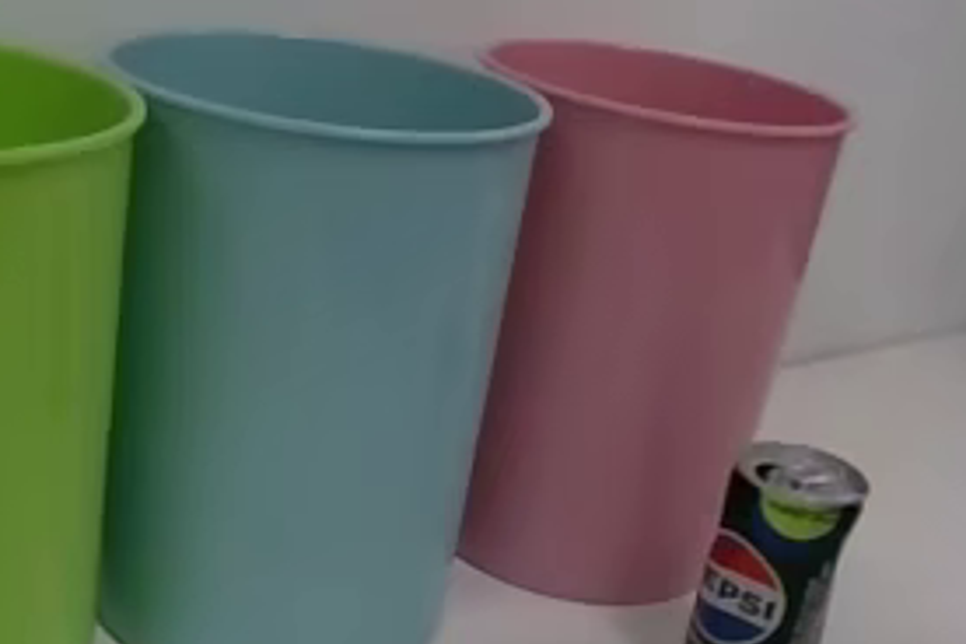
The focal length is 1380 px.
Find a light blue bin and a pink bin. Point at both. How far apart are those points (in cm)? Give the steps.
Light blue bin: at (306, 344), depth ≈ 46.1 cm
Pink bin: at (645, 313), depth ≈ 57.0 cm
Difference in the image plane ≈ 13.4 cm
Depth difference = 57.0 − 46.1 = 10.9 cm
Total distance = √(difference in the image plane² + depth difference²) = √(13.4² + 10.9²) = 17.3 cm
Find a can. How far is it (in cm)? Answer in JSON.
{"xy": [771, 579], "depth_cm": 52.8}
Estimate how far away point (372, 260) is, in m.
0.452
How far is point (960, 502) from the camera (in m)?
0.773
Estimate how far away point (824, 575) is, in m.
0.530
